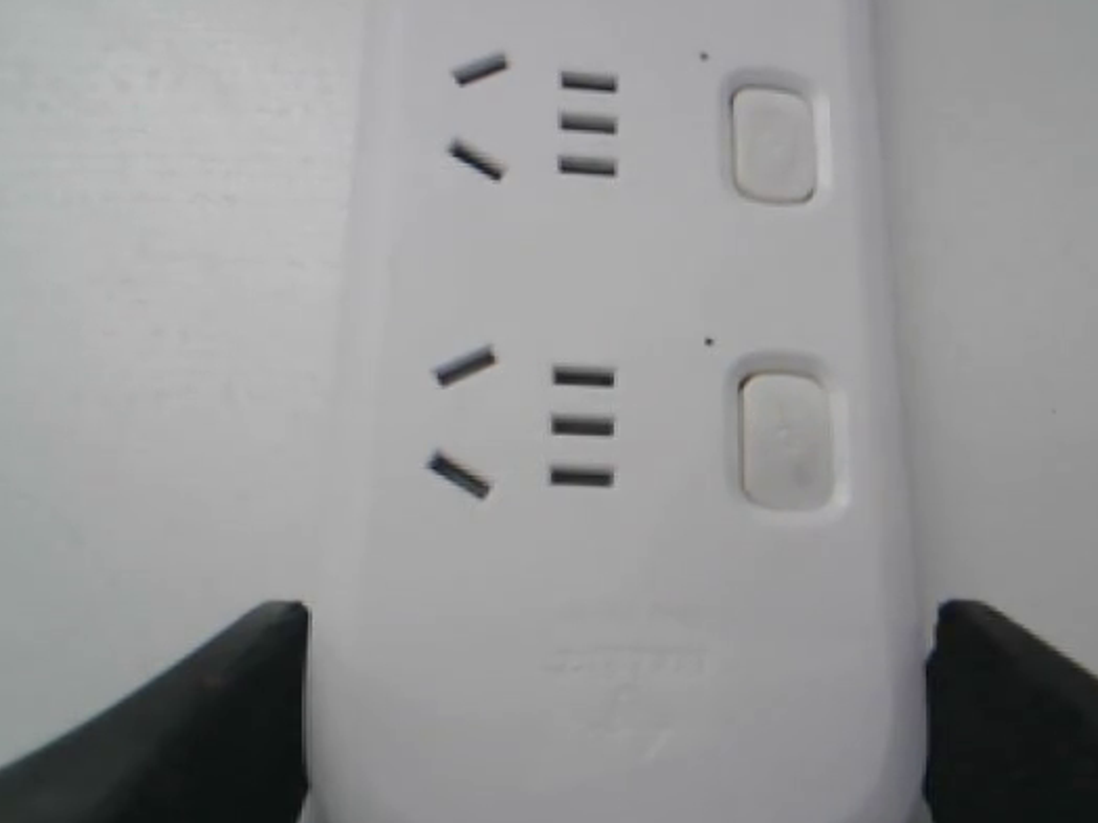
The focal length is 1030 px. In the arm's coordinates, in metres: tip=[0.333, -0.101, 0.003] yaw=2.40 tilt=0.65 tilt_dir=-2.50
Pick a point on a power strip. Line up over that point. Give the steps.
Power strip: at (621, 555)
Where the gripper would land: (630, 718)
Error right in the picture ~ -0.003 m
Error up in the picture ~ 0.016 m
Picture right, in the arm's axes = (cos(yaw), sin(yaw)) = (cos(2.40), sin(2.40)) = (-0.737, 0.675)
Picture up, in the arm's axes = (-sin(yaw), cos(yaw)) = (-0.675, -0.737)
Move = error right * picture right + error up * picture up = -0.003 * (-0.737, 0.675) + 0.016 * (-0.675, -0.737) = (-0.009, -0.014) m
Target = tip + move = (0.333, -0.101) + (-0.009, -0.014) = (0.324, -0.115) m
Distance to move = sqrt((-0.009)**2 + (-0.014)**2) = 0.017 m
Lined up already (within 0.02 m)? 0.017 < 0.02, so yes
